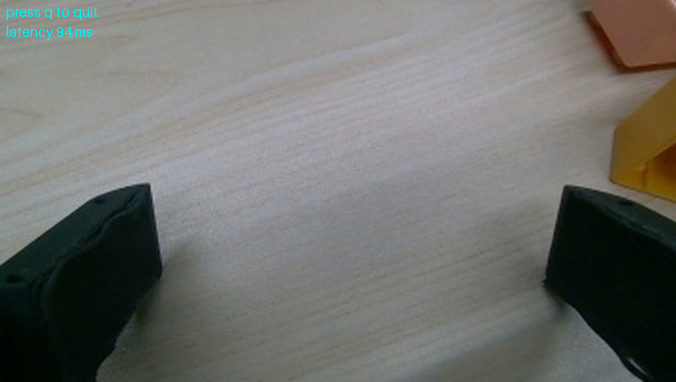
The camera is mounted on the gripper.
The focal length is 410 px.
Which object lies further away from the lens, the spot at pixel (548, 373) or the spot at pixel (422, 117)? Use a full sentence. Ranking the spot at pixel (548, 373) and the spot at pixel (422, 117) by depth, the farther comes out as the spot at pixel (422, 117).
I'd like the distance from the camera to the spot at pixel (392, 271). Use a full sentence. In this image, the depth of the spot at pixel (392, 271) is roughly 98 millimetres.
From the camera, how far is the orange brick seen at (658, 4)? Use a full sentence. The camera sees the orange brick seen at (658, 4) at a depth of 108 millimetres.
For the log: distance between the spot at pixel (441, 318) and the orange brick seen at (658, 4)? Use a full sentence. A straight line from the spot at pixel (441, 318) to the orange brick seen at (658, 4) would be 98 millimetres long.
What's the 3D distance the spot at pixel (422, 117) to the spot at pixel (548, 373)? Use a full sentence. The spot at pixel (422, 117) and the spot at pixel (548, 373) are 69 millimetres apart.
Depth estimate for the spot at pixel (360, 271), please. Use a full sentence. The camera's distance to the spot at pixel (360, 271) comes out to 98 millimetres.
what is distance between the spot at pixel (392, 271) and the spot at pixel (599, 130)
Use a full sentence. Measured in 3D, the distance from the spot at pixel (392, 271) to the spot at pixel (599, 130) is 72 millimetres.
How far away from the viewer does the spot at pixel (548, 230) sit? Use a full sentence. In camera coordinates, the spot at pixel (548, 230) has a depth of 104 millimetres.
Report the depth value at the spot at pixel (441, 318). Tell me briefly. The spot at pixel (441, 318) sits 94 millimetres from the camera.
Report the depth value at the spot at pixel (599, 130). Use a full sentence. The spot at pixel (599, 130) lies at roughly 117 millimetres from the camera.
